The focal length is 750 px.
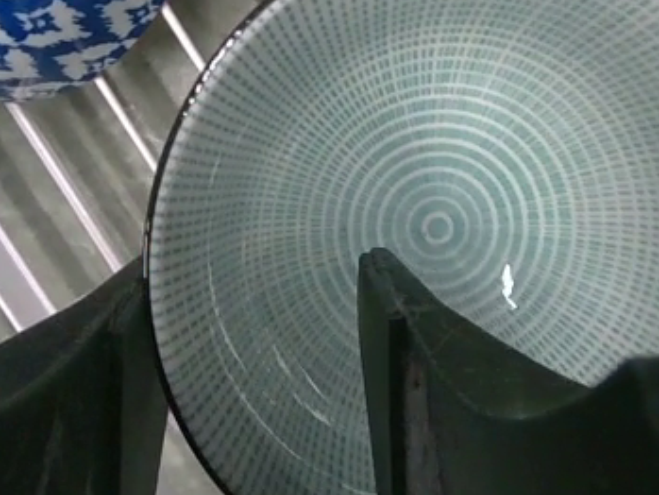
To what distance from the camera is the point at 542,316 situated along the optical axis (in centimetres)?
15.9

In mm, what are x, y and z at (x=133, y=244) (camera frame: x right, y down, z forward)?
(-67, -1, 251)

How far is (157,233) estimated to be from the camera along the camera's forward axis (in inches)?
4.60

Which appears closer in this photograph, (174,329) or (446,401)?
(446,401)

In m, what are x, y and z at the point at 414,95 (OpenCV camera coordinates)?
(0.017, -0.030, 0.145)

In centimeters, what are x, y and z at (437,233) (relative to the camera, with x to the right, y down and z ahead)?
(2.3, -0.3, 16.1)

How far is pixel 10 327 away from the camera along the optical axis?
10.86 inches

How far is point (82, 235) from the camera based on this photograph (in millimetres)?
255

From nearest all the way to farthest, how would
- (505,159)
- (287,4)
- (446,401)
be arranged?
(446,401), (287,4), (505,159)

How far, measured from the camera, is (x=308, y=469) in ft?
0.454

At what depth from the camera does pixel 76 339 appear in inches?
3.63

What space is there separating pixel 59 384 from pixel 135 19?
0.368 feet

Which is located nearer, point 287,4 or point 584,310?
point 287,4

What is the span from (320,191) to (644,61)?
0.064m

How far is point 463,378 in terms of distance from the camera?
3.21 inches

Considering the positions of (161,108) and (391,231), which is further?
(161,108)

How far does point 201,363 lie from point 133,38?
0.086 metres

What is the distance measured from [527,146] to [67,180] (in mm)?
161

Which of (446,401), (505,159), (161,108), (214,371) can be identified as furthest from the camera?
(161,108)

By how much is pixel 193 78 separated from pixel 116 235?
63mm

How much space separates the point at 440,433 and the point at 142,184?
0.192 meters

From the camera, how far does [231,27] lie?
0.218 m

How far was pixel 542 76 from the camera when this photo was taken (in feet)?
0.464
